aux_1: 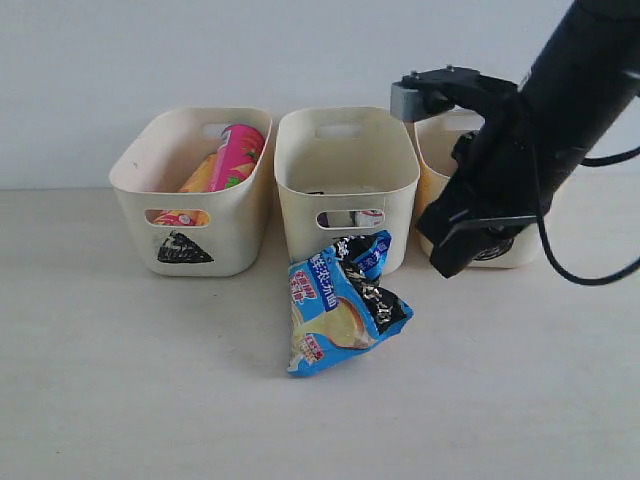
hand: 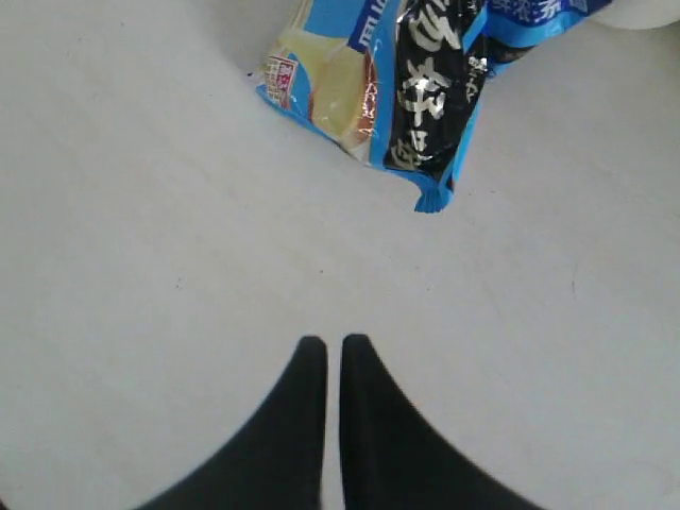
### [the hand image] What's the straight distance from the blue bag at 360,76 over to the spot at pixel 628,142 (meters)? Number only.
0.151

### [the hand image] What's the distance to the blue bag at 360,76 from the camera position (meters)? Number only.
0.252

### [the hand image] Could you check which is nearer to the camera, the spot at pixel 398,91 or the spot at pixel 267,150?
spot at pixel 398,91

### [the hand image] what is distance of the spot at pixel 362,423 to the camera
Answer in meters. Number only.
0.080

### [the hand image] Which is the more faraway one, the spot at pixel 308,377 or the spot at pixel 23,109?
spot at pixel 23,109

